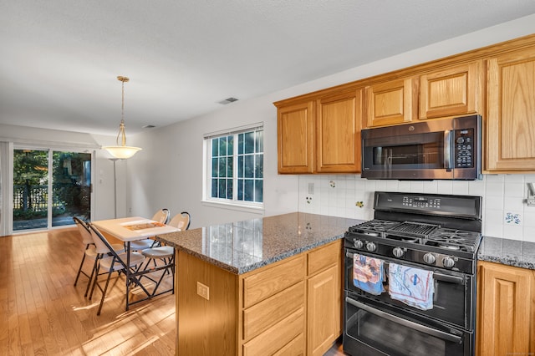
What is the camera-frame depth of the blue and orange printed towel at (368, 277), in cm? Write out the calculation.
Opposite edges: (369, 256), (369, 293)
Physical size across the line of sight ≈ 25.8 cm
Apparent size = 293 - 256 = 37 px
Focal length ≈ 260 px
Distance = focal length · physical size / apparent size = 260 · 25.8 / 37 = 181.3 cm
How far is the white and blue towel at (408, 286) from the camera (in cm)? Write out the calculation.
Opposite edges: (389, 263), (431, 309)
Physical size across the line of sight ≈ 39.1 cm
Apparent size = √((431 - 389)² + (309 - 263)²) = 62 px
Distance = focal length · physical size / apparent size = 260 · 39.1 / 62 = 164.0 cm
